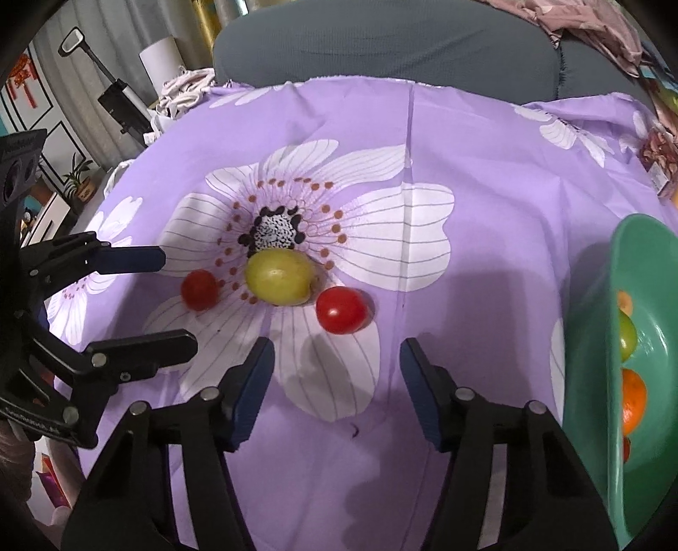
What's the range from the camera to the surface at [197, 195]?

It's 19.7 cm away.

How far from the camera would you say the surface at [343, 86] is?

About 34.0 cm.

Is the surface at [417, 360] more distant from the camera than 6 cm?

yes

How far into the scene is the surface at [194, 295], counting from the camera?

It's about 15.7 cm away.

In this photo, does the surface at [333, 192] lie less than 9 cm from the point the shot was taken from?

no

